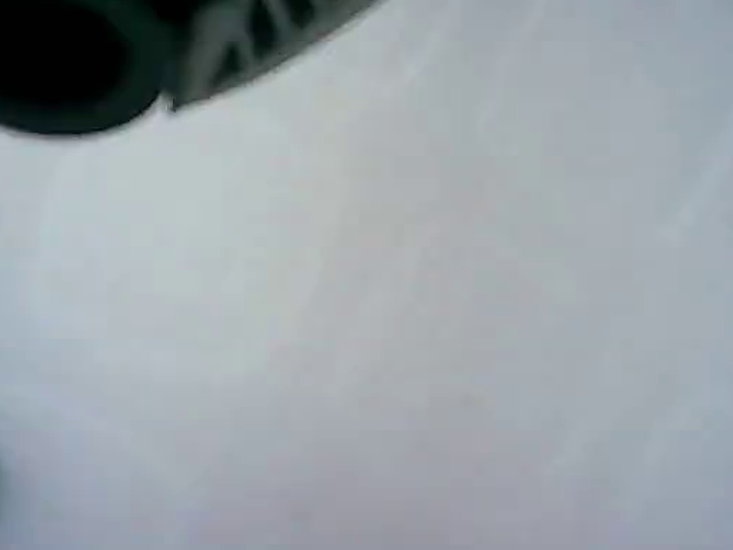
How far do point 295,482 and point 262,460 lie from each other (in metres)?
0.018

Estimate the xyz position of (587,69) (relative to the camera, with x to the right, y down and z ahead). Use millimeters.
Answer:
(103, -96, 307)

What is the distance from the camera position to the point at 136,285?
0.281m

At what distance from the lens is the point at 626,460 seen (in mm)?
297

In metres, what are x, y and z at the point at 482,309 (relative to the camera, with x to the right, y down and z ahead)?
(0.053, 0.016, 0.296)

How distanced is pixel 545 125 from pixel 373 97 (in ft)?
0.265

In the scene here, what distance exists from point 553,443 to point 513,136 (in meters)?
0.142

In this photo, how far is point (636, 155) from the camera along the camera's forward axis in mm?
307

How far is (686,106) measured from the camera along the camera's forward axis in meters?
0.309

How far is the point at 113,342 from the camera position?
0.279 metres

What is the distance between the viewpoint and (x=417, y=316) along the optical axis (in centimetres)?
29.3

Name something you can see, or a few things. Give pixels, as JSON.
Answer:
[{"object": "sleeve", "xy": [20, 47]}]

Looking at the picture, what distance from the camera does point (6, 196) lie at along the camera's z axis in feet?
0.909

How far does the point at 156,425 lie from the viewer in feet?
0.917

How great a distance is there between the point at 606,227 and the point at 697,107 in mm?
72
